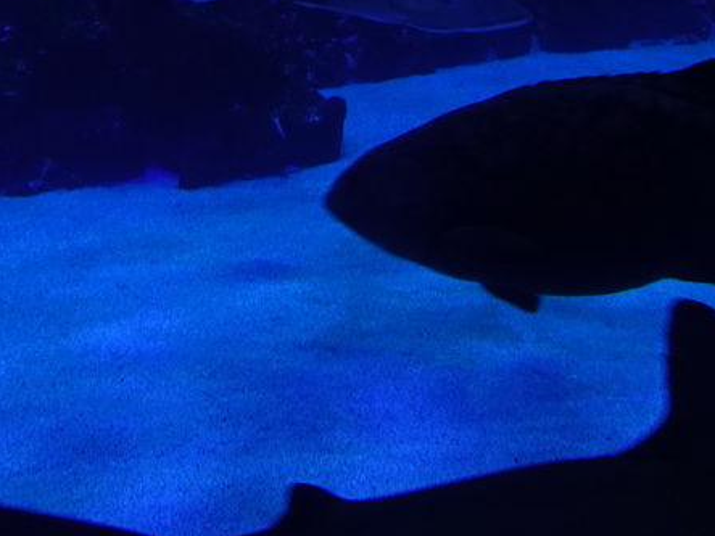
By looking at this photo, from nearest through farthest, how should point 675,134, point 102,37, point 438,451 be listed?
1. point 675,134
2. point 438,451
3. point 102,37

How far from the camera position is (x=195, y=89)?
8468 millimetres

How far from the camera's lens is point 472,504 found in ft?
6.28

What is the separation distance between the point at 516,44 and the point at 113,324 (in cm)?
848

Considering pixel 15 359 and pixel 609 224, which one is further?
pixel 15 359

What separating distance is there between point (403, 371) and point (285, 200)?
10.5 feet

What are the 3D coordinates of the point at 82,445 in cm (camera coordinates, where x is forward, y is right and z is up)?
(412, -124, -82)

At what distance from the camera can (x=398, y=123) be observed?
369 inches

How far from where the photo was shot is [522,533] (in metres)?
1.83

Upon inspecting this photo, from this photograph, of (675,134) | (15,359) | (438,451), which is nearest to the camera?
(675,134)

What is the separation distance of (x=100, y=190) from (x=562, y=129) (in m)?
6.70

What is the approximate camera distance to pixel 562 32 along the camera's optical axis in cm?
1243

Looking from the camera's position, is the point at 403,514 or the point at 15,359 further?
the point at 15,359

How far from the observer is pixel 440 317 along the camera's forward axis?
5.23 m

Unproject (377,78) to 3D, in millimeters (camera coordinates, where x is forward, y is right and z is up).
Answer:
(11542, 292, 2397)

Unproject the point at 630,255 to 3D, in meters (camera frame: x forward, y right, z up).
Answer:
(1.89, 0.60, 0.03)

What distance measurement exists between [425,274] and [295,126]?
10.5ft

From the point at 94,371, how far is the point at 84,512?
128 centimetres

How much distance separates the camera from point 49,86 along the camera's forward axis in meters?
8.46

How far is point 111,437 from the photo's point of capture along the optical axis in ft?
13.7

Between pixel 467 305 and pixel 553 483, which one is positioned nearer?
pixel 553 483

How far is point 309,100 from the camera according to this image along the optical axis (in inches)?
346

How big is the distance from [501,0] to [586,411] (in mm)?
2819
